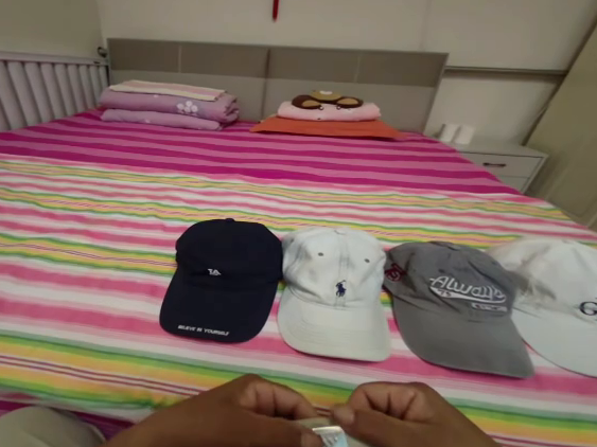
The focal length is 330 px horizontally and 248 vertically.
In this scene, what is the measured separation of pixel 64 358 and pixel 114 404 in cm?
9.3

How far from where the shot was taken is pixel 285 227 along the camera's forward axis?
0.709 m

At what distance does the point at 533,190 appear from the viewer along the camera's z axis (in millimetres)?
2326

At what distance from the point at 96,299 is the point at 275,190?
0.592 m

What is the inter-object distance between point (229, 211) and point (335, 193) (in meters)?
0.332

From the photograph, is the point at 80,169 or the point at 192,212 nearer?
the point at 192,212

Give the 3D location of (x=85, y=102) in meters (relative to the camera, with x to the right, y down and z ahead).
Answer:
(-1.262, -0.957, 1.756)

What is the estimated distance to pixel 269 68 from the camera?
73.76 inches

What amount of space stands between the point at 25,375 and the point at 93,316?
10.5 cm

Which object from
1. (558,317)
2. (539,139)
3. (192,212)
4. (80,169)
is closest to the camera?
(558,317)

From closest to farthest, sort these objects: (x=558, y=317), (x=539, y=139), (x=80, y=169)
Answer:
(x=558, y=317) → (x=80, y=169) → (x=539, y=139)

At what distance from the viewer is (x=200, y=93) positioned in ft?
5.284

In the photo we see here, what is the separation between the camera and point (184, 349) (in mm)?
413

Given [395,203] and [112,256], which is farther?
[395,203]

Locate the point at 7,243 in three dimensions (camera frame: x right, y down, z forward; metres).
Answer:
(-0.533, 0.049, 0.547)

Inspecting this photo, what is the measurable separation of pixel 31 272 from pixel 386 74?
2.160 meters

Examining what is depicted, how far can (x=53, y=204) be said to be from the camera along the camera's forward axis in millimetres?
685

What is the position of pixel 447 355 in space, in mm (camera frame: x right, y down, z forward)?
(176, 209, 453)

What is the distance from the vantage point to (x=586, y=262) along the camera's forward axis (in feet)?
1.717

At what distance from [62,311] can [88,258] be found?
14.1 cm

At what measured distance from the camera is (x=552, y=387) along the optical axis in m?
0.463

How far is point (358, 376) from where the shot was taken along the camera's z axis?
0.418m

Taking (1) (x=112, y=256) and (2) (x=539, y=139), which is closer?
(1) (x=112, y=256)
